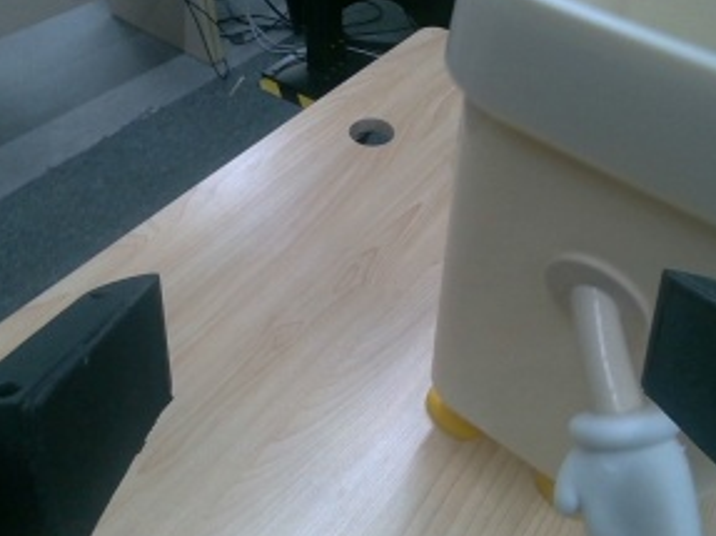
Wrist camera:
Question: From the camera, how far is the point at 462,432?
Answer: Maybe 36.3 cm.

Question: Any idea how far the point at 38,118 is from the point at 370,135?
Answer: 132.1 cm or so.

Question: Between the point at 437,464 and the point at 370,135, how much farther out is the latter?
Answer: Roughly 22.1 cm.

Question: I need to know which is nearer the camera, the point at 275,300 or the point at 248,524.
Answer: The point at 248,524, I think.

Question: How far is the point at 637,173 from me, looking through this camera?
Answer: Roughly 13.6 cm from the viewpoint.

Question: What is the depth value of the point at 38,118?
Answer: Close to 149.4 cm.

